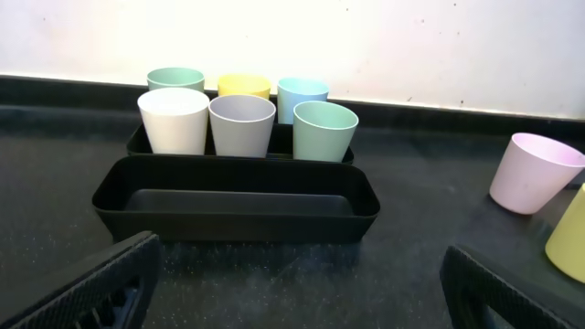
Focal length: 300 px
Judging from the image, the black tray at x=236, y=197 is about 0.27 meters long.
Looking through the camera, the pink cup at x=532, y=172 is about 0.35 meters away.
